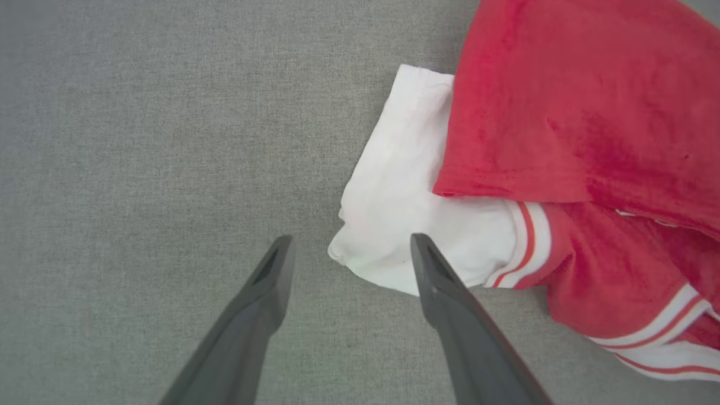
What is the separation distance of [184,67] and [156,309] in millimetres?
160

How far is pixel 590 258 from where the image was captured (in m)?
0.151

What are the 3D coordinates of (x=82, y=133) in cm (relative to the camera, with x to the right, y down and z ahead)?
(-18.8, -4.7, 19.0)

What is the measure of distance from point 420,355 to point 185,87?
0.233m

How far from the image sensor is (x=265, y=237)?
0.583ft

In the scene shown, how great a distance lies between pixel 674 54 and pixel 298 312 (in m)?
0.245

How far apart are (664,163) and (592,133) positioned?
0.132 ft

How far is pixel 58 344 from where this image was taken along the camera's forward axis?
0.164 meters

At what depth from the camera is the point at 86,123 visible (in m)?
0.191

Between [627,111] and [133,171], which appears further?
[133,171]

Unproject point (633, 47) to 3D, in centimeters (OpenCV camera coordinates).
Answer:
(14.1, -8.0, 14.6)

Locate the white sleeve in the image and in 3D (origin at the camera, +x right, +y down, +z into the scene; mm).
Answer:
(395, 197), at (21, -3, 176)

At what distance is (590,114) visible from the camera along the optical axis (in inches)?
5.73

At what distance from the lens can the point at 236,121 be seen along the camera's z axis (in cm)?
19.2

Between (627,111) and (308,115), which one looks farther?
(308,115)

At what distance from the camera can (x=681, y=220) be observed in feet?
0.482

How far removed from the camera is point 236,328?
0.218 ft
